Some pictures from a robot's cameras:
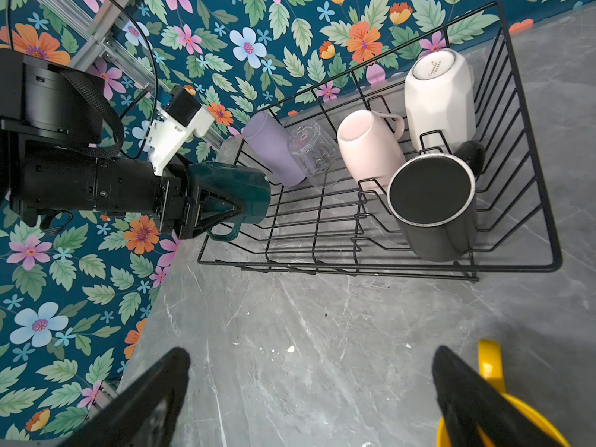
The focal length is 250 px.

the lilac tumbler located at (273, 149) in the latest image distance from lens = 45.3 centimetres.
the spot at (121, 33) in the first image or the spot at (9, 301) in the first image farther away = The spot at (121, 33) in the first image.
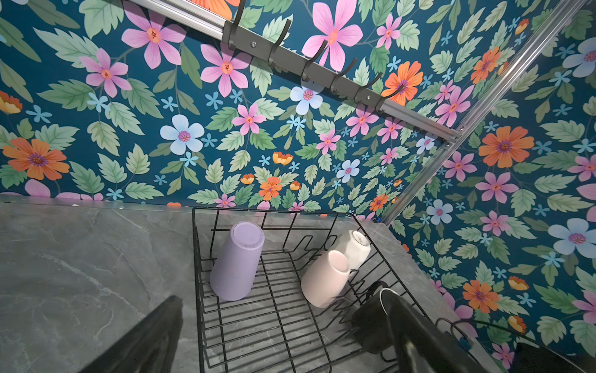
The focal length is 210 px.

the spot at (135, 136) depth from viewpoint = 43.5 centimetres.
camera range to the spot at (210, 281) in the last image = 40.4 centimetres.
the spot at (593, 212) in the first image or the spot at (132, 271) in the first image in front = The spot at (593, 212) in the first image.
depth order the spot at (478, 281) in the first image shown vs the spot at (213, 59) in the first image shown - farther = The spot at (213, 59) in the first image shown.
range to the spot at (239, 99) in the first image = 73.3 centimetres.
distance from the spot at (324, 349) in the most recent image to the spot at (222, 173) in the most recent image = 44.2 centimetres.
